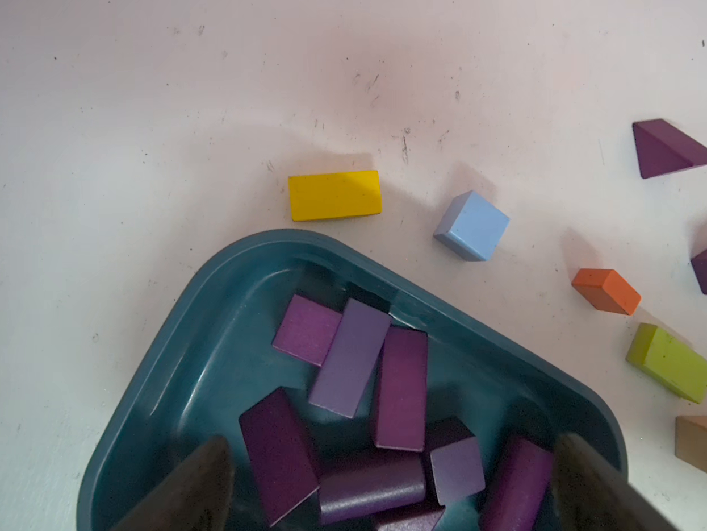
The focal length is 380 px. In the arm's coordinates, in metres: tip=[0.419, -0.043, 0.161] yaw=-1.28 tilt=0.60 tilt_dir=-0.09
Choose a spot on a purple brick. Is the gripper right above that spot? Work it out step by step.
Purple brick: at (346, 371)
Where the gripper would land: (336, 356)
Gap right in the picture ~ 0.006 m
Gap up in the picture ~ -0.008 m
Picture right, in the arm's axes = (cos(yaw), sin(yaw)) = (cos(-1.28), sin(-1.28)) = (0.287, -0.958)
Picture up, in the arm's axes = (-sin(yaw), cos(yaw)) = (0.958, 0.287)
Move = gap right * picture right + gap up * picture up = 0.006 * (0.287, -0.958) + (-0.008) * (0.958, 0.287) = (-0.006, -0.008) m
New position = tip + move = (0.419, -0.043) + (-0.006, -0.008) = (0.413, -0.051) m
Length of the move = sqrt((-0.006)**2 + (-0.008)**2) = 0.010 m
Lined up (within 0.02 m)? 0.010 < 0.02, so yes
